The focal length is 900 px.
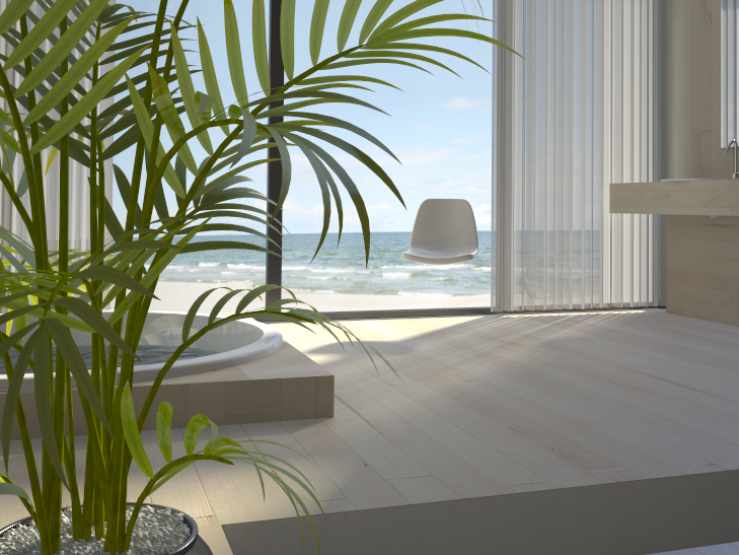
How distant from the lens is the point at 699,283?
510 centimetres

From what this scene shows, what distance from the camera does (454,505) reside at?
199 centimetres

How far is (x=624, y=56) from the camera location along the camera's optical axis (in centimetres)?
532

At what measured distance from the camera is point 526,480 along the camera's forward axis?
84.1 inches

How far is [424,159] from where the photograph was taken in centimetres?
1536

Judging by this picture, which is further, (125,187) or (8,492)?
(125,187)

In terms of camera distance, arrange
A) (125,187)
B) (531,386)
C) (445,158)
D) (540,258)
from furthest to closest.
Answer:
(445,158)
(540,258)
(531,386)
(125,187)

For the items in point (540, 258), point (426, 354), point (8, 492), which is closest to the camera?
point (8, 492)

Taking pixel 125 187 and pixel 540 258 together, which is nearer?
pixel 125 187

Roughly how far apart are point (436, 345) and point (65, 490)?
2284 mm

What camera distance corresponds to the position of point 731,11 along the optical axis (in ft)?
16.0

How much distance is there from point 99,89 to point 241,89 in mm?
172

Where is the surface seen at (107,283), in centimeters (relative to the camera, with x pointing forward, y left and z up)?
(97, 28, -1)

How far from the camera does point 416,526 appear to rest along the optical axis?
6.46 feet

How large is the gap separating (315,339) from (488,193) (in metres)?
11.5

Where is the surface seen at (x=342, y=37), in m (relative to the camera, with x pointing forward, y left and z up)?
(1.03, 0.03, 0.28)

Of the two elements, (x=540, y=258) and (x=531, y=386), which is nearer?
(x=531, y=386)

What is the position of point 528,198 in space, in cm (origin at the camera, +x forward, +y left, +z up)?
(520, -93, 46)

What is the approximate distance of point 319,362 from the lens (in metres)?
3.67

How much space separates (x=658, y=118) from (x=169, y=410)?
16.5 feet

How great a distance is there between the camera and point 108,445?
1.05 m

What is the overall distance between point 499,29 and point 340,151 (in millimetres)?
10299

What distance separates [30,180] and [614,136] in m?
4.80
